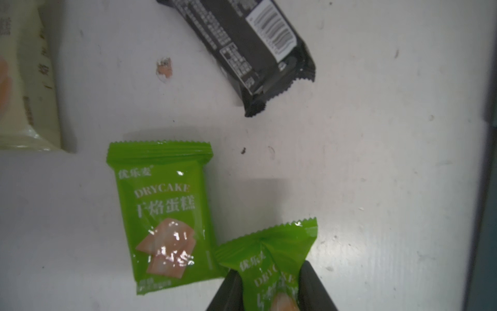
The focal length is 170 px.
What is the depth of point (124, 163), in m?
0.092
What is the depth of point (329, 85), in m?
0.108
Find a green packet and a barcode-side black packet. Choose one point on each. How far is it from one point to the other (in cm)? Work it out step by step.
Green packet: at (158, 169), depth ≈ 9.4 cm
Barcode-side black packet: at (246, 31), depth ≈ 8.6 cm
Offset across the image ≈ 8.0 cm
Depth offset = 9.4 − 8.6 = 0.8 cm
Straight-line distance = √(offset across the image² + depth offset²) = √(8.0² + 0.8²) = 8.0 cm
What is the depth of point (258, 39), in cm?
8.7
